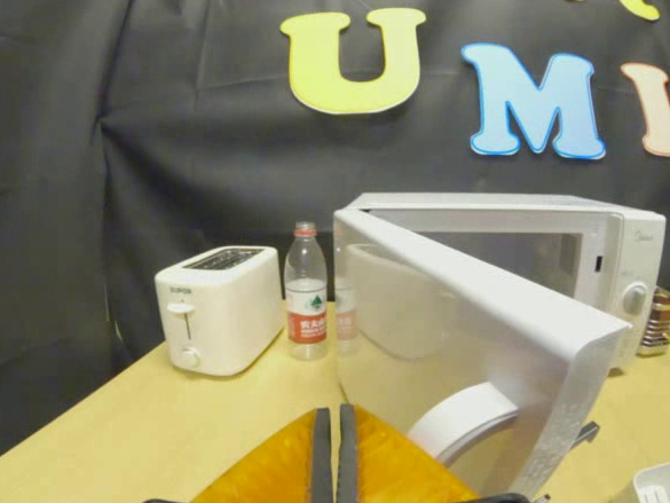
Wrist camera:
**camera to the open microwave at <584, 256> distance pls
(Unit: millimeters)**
390 mm

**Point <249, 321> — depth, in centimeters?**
55 cm

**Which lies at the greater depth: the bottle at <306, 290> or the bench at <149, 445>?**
the bottle

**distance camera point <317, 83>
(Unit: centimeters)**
77 cm

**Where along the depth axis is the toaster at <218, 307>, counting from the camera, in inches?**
19 in

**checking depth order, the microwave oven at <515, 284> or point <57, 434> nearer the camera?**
the microwave oven at <515, 284>

